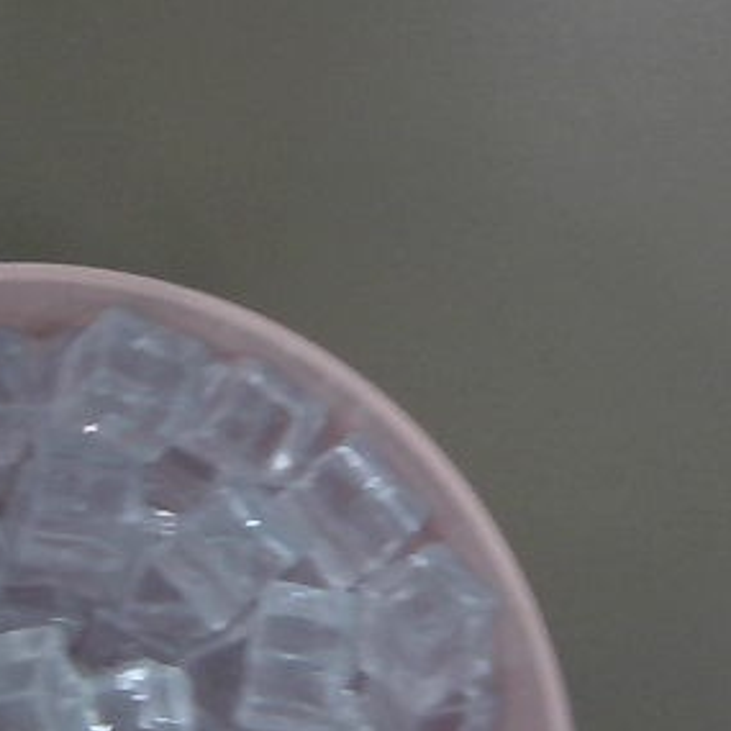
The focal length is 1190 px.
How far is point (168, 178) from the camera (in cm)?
33.4
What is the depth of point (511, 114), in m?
0.355
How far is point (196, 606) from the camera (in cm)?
24.3
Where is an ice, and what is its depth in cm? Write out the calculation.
Position in the image: (355, 509)
Edge pixels: (308, 473), (389, 555)
Apparent size = √((389 − 308)² + (555 − 473)²) = 115 px
True size ≈ 2.3 cm
Distance = focal length × true size ÷ apparent size = 1190 × 2.3 ÷ 115 = 23.8 cm
